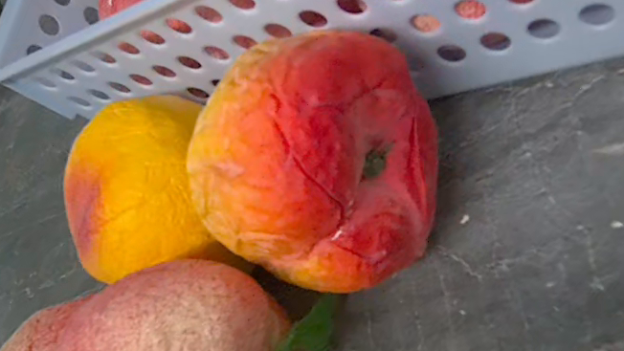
Planning a pinch grasp: is the orange-yellow peach seen at (312, 151) narrower than the 3 centimetres finger gap? No
What is the distance between the camera and the wrinkled pink peach seen at (166, 346)? Approximately 15.8 centimetres
Say how far the orange-yellow peach seen at (312, 151) is from the wrinkled pink peach seen at (166, 346). Approximately 5.8 centimetres
